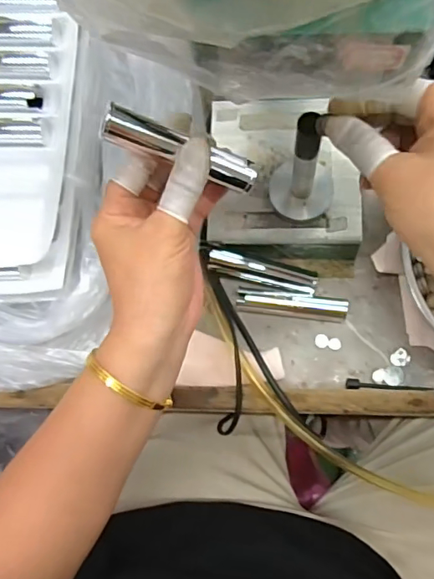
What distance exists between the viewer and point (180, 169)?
0.286 m

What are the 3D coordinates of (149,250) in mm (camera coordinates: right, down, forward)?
(-37, -21, 285)

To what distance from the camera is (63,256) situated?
40.5 cm

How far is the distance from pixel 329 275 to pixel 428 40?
25.3 centimetres

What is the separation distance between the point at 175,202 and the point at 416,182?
0.127 meters

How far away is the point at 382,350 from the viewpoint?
0.419m

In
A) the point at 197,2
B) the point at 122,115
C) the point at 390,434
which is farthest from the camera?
the point at 390,434

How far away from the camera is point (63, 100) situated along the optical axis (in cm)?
42.0

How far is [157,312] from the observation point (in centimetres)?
28.6

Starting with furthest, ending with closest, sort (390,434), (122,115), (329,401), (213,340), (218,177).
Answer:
(390,434) → (213,340) → (329,401) → (218,177) → (122,115)

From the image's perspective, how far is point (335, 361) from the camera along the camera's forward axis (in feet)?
1.383

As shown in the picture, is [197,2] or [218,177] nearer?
[197,2]

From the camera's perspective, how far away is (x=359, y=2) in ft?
0.575

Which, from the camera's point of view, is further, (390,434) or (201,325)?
(390,434)

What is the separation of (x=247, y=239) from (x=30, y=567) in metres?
0.274

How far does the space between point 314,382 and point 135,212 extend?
0.214m

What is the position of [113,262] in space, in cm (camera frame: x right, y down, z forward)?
(-5.9, -1.5, 29.4)

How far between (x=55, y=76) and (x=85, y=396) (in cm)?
27.1

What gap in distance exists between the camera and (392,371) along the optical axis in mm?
414

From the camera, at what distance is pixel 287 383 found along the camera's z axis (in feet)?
1.389

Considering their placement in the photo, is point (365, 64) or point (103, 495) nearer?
point (365, 64)

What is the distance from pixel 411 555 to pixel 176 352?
0.309m

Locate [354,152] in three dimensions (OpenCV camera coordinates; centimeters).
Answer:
(7.6, -7.4, 28.4)
